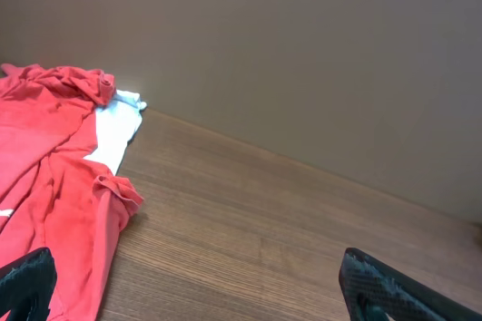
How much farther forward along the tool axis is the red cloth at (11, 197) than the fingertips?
6.1 inches.
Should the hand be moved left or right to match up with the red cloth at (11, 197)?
I'm going with left.
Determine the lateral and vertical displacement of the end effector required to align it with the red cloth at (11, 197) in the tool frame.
You'd move 6.8 inches left and 3.1 inches down.
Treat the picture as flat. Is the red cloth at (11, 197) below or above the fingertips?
The red cloth at (11, 197) appears above the fingertips in the picture.
